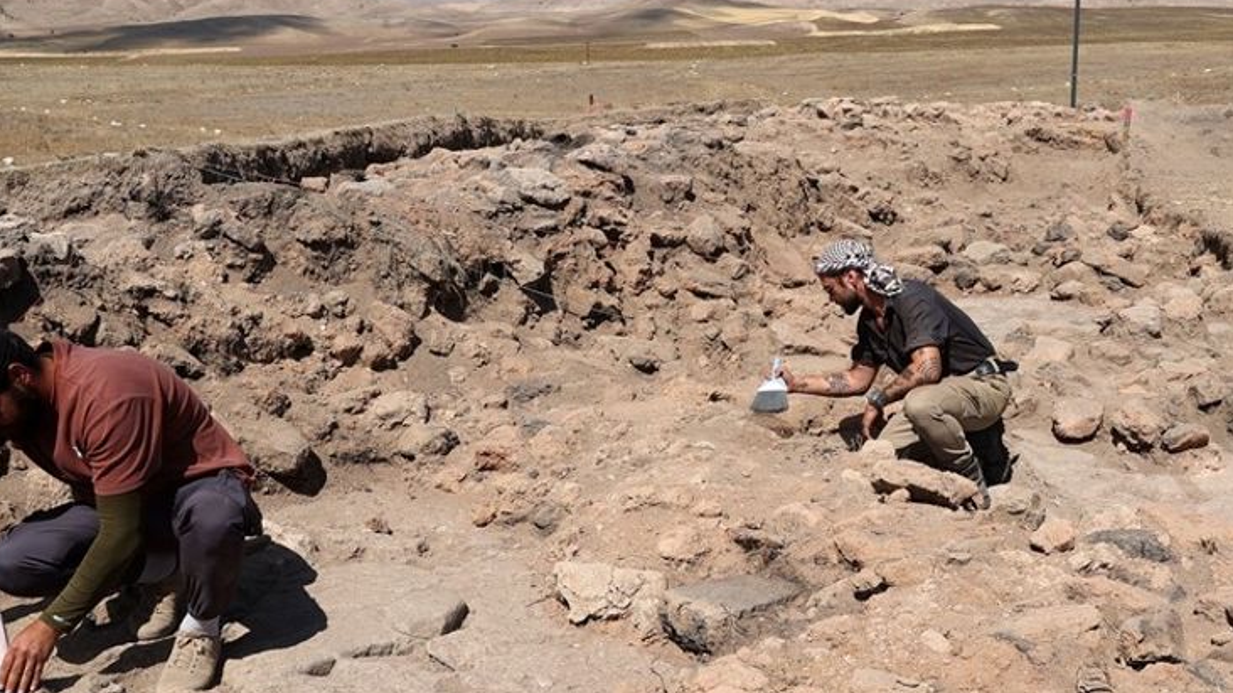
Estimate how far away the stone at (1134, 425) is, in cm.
678.9
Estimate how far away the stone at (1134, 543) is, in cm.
498.0
